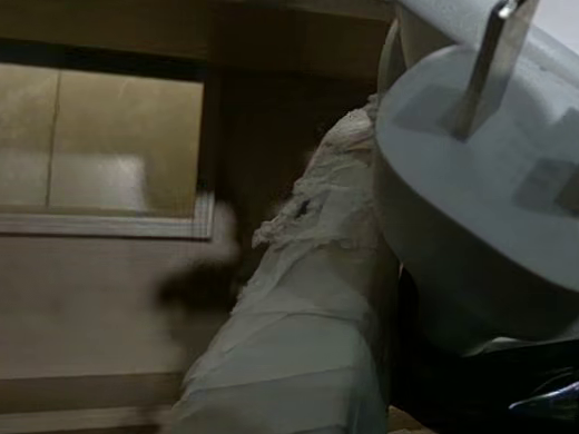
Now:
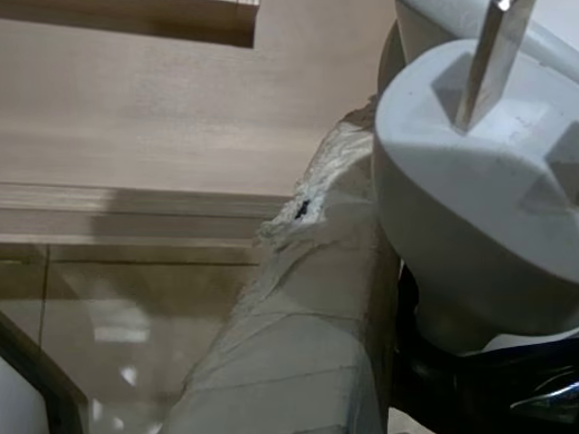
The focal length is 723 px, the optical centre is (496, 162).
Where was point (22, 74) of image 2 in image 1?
[13, 302]
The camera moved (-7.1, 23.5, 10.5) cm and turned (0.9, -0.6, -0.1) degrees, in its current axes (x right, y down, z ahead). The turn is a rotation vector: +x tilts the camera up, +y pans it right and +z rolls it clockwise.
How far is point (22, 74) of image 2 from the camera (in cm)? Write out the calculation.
Same point in image 1: (13, 302)
Lens distortion: too large to triangulate
Depth: about 64.0 cm
